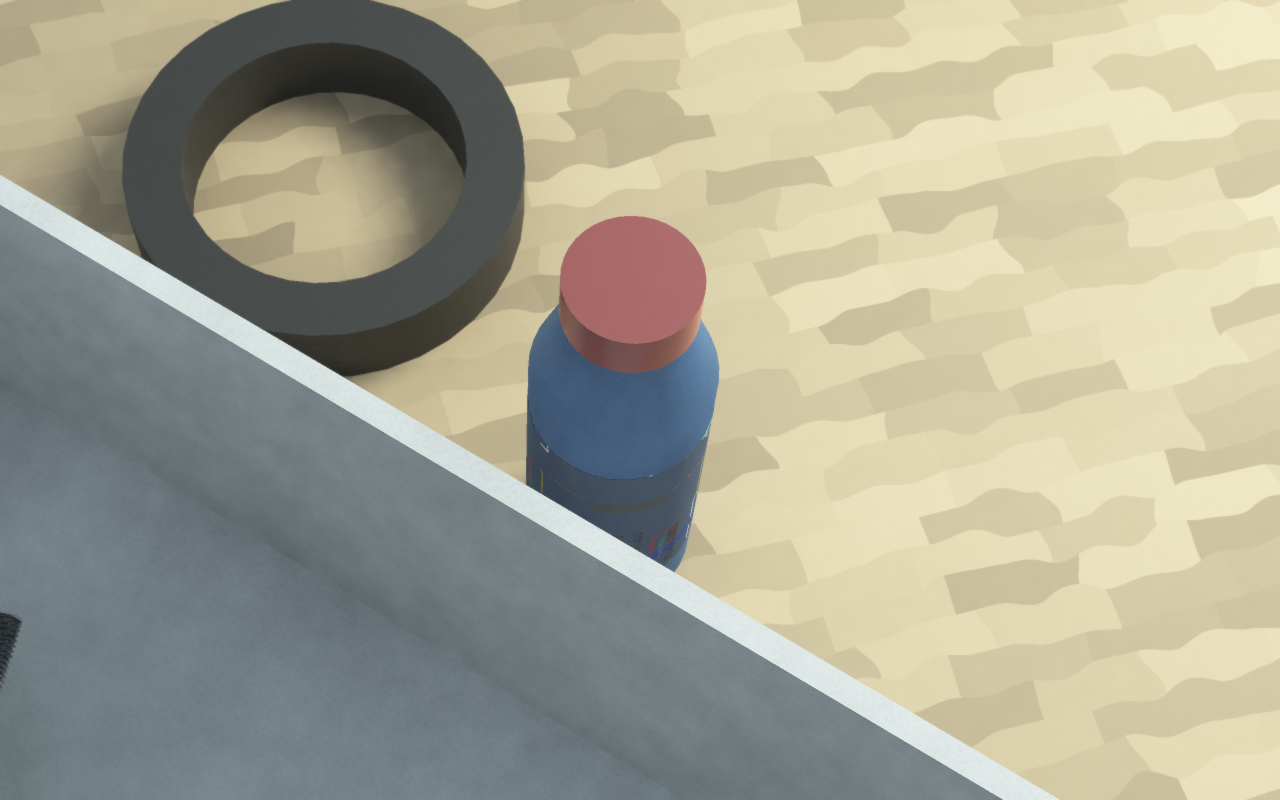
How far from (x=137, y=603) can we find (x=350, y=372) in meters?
0.083

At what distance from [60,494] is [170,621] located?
46mm

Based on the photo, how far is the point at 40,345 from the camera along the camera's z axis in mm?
509

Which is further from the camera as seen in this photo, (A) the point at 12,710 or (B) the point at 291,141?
(B) the point at 291,141

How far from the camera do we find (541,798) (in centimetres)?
51.3

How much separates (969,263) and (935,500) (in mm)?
74

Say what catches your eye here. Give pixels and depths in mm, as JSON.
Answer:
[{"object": "bottle", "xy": [625, 386], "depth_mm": 442}]

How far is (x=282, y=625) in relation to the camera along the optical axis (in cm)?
52.9

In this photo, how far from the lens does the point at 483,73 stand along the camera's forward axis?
58.1 cm

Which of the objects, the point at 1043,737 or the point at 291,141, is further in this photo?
the point at 291,141

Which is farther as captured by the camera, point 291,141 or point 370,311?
point 291,141

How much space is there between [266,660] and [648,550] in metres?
0.100

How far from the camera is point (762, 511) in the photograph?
554mm

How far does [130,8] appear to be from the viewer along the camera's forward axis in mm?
613

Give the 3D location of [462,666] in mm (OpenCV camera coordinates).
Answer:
(-44, 67, 527)

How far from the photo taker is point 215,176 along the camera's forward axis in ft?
1.934

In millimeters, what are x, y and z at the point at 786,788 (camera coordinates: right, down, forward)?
(32, 86, 465)

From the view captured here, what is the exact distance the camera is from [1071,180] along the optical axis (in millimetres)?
604
